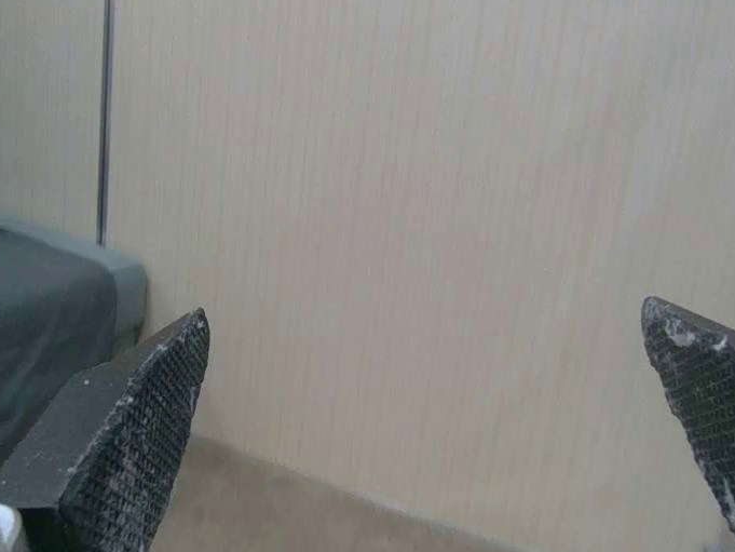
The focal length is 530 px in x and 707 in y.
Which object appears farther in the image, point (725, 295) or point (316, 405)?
point (316, 405)

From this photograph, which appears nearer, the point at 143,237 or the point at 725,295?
the point at 725,295

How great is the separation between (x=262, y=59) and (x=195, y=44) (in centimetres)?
13.9

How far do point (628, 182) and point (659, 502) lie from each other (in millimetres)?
454

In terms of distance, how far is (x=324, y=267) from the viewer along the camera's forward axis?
103.9 centimetres

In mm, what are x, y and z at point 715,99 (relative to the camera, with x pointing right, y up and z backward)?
(545, 206, -818)

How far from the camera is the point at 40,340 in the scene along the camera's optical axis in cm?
86.8

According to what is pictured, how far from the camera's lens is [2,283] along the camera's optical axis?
0.854 meters

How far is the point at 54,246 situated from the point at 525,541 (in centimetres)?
104.6

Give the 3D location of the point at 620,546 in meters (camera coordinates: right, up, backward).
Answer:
(0.487, -0.391, -0.981)

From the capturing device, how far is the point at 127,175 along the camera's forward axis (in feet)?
3.661

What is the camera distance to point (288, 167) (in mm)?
1023

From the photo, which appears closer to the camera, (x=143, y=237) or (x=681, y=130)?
(x=681, y=130)

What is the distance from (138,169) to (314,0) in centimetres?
45.4

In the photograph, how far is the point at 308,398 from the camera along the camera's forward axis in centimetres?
110.0

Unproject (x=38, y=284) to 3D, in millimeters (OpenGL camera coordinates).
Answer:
(-550, -12, -892)

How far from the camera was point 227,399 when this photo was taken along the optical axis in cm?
115.2

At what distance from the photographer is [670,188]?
2.767 feet

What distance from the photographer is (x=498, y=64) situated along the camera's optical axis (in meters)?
0.888

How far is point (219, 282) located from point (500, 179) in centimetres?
58.4

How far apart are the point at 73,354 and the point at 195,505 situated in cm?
29.7
